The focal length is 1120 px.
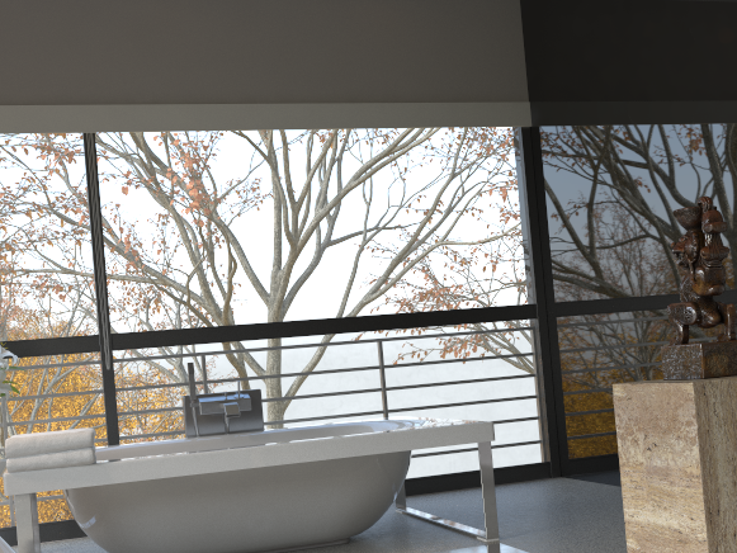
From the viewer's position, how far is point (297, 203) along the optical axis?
18.5 meters

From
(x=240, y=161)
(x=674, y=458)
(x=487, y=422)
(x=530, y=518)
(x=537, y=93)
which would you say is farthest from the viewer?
(x=240, y=161)

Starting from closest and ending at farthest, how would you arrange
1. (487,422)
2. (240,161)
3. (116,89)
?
(487,422) → (116,89) → (240,161)

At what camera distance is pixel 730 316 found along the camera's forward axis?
228cm

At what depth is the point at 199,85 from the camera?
647cm

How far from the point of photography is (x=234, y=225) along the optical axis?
8.25 metres

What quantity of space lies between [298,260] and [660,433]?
616cm

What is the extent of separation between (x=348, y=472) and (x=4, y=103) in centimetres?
291

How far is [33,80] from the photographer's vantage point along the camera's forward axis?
6225 millimetres

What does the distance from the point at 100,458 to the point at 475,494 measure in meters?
2.17

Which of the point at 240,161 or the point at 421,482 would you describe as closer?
the point at 421,482

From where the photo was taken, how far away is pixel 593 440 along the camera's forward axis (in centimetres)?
640

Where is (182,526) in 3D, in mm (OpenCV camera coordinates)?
(-767, 1033, 4637)

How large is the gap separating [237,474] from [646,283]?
2.38m

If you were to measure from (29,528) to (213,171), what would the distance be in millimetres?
4516

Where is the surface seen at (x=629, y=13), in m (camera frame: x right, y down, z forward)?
(1.34, -1.34, 5.76)

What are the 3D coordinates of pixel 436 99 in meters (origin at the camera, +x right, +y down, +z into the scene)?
(0.42, -1.07, 6.85)

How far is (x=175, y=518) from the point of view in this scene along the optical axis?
4.61m

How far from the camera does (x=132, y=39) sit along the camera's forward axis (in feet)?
21.0

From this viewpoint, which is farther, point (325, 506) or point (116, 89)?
point (116, 89)

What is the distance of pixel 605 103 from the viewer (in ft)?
19.9

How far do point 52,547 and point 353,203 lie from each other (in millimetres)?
3712

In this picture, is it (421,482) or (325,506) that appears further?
(421,482)
